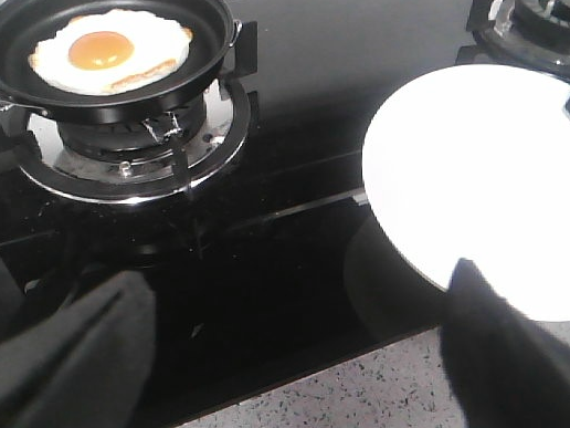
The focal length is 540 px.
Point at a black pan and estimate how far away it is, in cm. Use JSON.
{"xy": [30, 17], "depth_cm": 38.9}
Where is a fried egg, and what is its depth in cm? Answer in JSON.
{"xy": [116, 51], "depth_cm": 36.5}
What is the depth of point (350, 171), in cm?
40.3
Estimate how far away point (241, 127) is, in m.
0.417
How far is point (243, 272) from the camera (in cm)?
33.8
